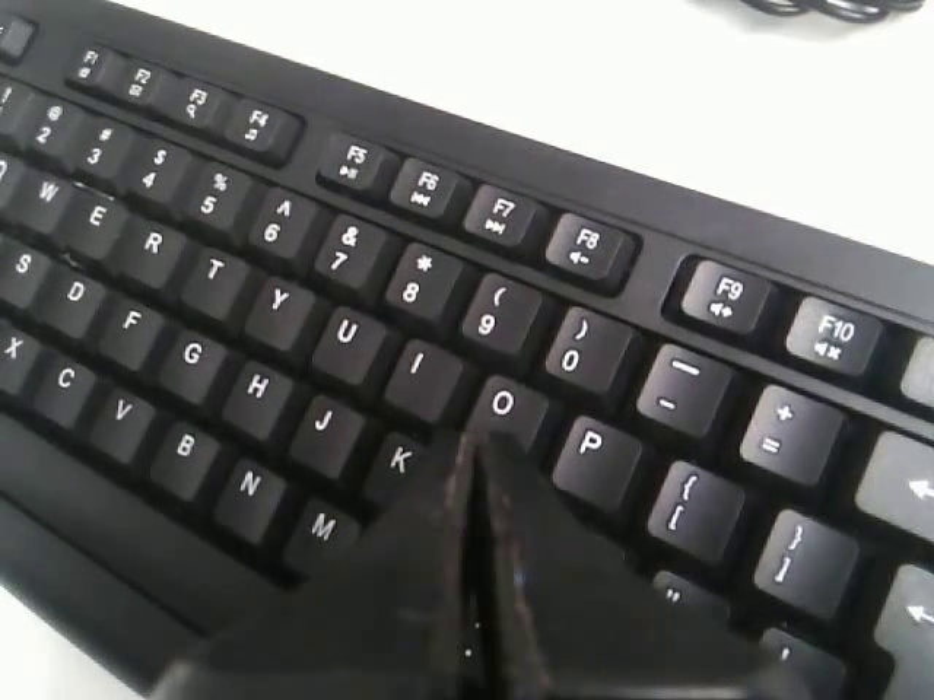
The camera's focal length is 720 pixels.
How far are the gripper fingertips from the keyboard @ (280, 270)?
About 0.080 m.
